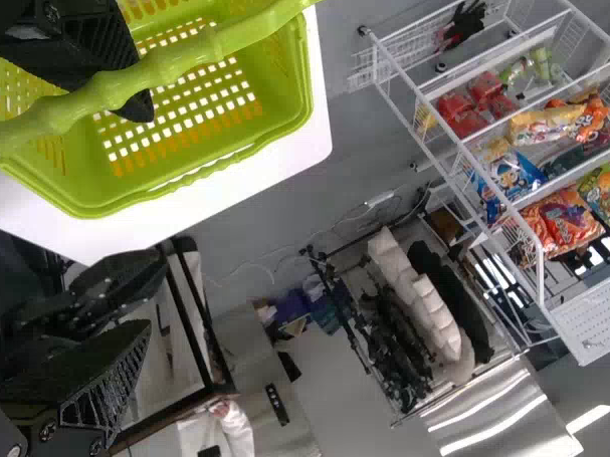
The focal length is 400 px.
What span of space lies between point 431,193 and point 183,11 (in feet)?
10.942

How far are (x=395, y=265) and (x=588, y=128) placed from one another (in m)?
1.915

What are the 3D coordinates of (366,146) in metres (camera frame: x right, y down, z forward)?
(0.387, -0.522, 2.483)

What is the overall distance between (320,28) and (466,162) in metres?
0.761

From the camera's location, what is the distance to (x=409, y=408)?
302.8cm

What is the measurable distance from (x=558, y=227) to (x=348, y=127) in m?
1.201

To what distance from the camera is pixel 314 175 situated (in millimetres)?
2513

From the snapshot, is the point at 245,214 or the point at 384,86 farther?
the point at 245,214

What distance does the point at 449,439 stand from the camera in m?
3.254

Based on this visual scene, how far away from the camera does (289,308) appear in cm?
421.0

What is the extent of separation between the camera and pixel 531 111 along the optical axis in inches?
54.52

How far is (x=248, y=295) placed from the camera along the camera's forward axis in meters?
3.787

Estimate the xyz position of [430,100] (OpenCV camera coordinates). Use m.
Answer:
(0.503, -0.512, 1.560)

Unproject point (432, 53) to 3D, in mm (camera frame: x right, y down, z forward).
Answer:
(591, -811, 1794)

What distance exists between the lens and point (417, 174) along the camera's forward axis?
3.171 metres

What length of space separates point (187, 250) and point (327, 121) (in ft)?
5.862

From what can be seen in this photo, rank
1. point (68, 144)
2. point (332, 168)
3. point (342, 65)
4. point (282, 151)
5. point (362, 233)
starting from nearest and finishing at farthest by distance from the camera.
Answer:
point (68, 144), point (282, 151), point (342, 65), point (332, 168), point (362, 233)

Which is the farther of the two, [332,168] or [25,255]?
[332,168]

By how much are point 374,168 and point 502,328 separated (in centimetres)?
179.0

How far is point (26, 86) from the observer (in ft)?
1.145

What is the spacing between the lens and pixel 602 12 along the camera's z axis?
2.315 meters

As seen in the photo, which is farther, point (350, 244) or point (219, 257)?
point (350, 244)

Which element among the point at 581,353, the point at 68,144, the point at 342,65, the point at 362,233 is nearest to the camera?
the point at 68,144
